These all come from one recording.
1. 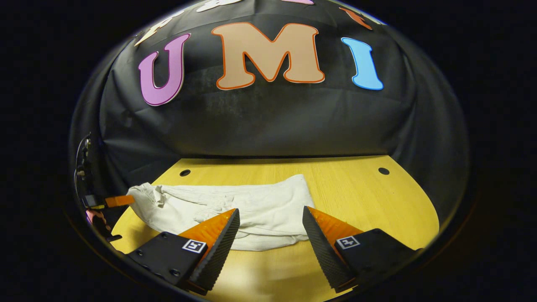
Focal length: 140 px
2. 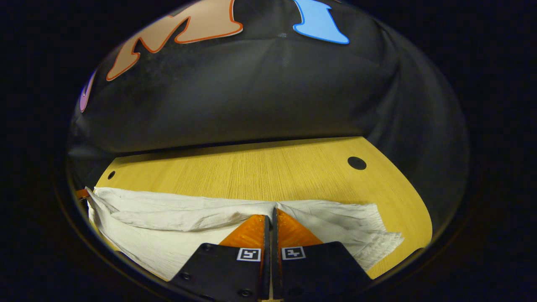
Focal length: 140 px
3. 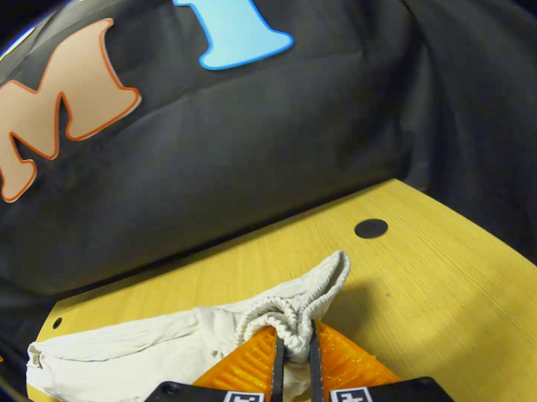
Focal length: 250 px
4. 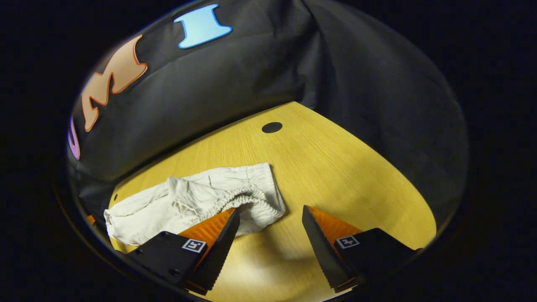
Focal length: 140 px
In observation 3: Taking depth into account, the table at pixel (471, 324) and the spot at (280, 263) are 28.9 cm apart.
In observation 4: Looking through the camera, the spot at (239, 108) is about 39.4 cm away.
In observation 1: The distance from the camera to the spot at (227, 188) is 38.4 cm.
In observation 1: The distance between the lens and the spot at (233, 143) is 47.1 cm.
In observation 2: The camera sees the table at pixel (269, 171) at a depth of 28.5 cm.
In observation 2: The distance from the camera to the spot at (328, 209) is 18.2 cm.
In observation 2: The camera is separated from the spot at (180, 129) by 25.9 cm.
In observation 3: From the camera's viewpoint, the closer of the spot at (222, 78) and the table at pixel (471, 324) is the table at pixel (471, 324).
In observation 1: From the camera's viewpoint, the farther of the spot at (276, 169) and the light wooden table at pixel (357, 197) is the spot at (276, 169).
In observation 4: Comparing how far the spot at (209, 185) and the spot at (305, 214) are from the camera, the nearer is the spot at (305, 214).
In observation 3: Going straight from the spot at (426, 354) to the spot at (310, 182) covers 36.4 cm.
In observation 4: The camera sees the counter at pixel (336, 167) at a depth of 20.8 cm.
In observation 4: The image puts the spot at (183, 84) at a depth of 26.5 cm.
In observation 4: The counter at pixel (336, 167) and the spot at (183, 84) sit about 42.8 cm from each other.
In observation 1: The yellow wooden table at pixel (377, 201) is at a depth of 28.1 cm.
